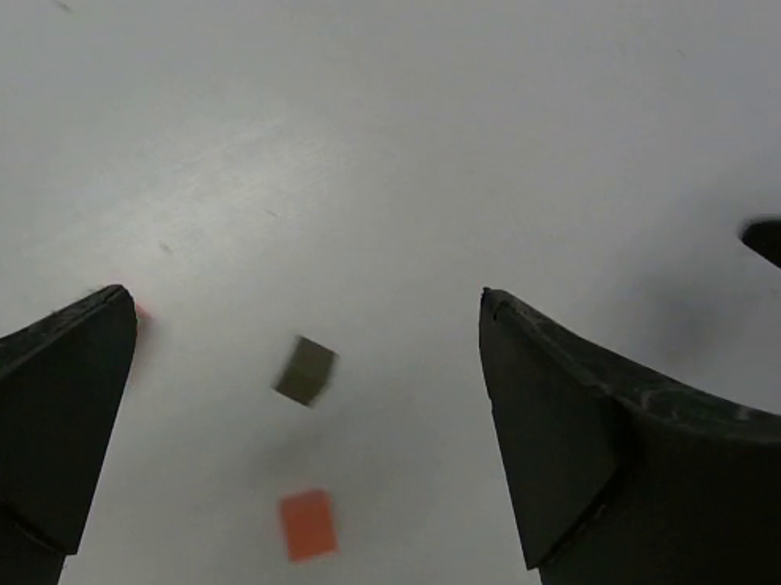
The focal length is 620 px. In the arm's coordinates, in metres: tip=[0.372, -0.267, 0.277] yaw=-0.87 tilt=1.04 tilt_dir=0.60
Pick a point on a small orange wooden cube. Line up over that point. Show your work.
Small orange wooden cube: at (304, 511)
Going straight down, the gripper lands at: (248, 316)
Gap right in the image ≈ 0.034 m
Gap up in the image ≈ -0.116 m
Image right, in the arm's axes = (cos(yaw), sin(yaw)) = (cos(-0.87), sin(-0.87)) = (0.645, -0.764)
Image up, in the arm's axes = (-sin(yaw), cos(yaw)) = (0.764, 0.645)
Move = gap right × image right + gap up × image up = 0.034 × (0.645, -0.764) + (-0.116) × (0.764, 0.645) = (-0.067, -0.101) m
Goal = tip + move = (0.372, -0.267) + (-0.067, -0.101) = (0.305, -0.368) m
Distance to move = √((-0.067)² + (-0.101)²) = 0.121 m
Lined up to begin with (within 0.02 m)? 0.121 ≥ 0.02, so no
